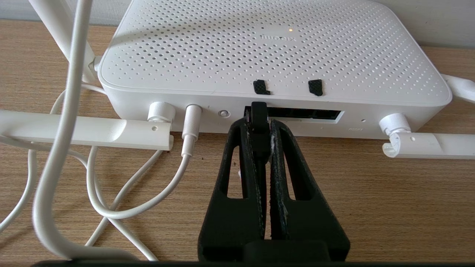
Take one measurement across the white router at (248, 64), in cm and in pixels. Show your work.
True size ~ 19.8 cm
Opposite edges: (103, 59), (439, 72)
Size in pixels = sqrt((439 - 103)**2 + (72 - 59)**2) = 336 px
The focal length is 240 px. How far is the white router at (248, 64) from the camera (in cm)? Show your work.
Depth = focal length * true size / size in pixels = 240 * 19.8 / 336 = 14.1 cm
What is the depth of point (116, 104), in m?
0.13
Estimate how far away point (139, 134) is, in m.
0.12
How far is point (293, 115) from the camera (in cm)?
14.0
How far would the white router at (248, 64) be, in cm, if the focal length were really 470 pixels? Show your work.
Depth = focal length * true size / size in pixels = 470 * 19.8 / 336 = 27.7 cm
